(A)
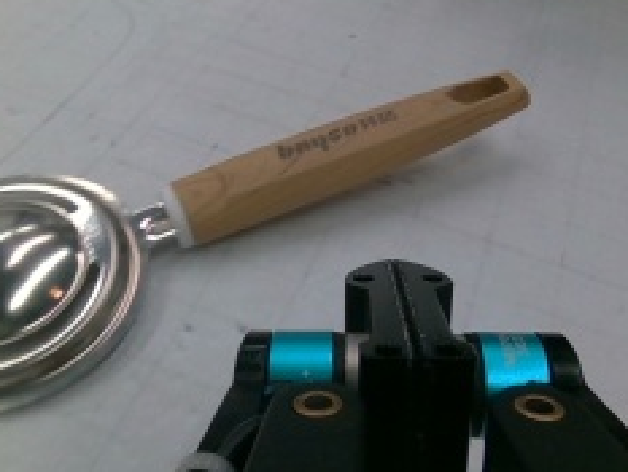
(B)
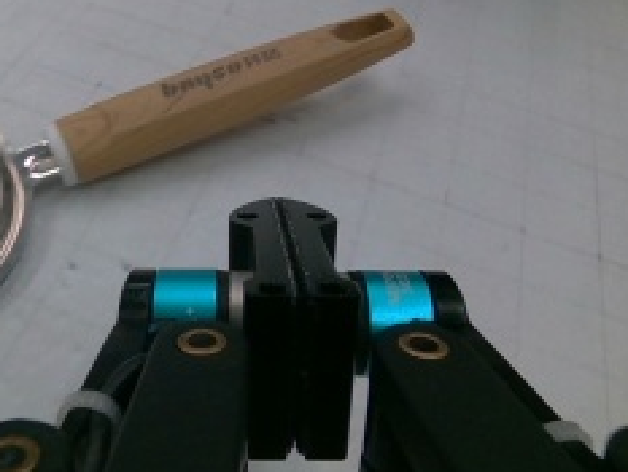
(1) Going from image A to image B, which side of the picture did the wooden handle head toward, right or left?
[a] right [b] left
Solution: b
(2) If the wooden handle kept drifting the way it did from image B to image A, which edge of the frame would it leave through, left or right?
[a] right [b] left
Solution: a
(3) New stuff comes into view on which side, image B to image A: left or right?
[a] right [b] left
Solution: b
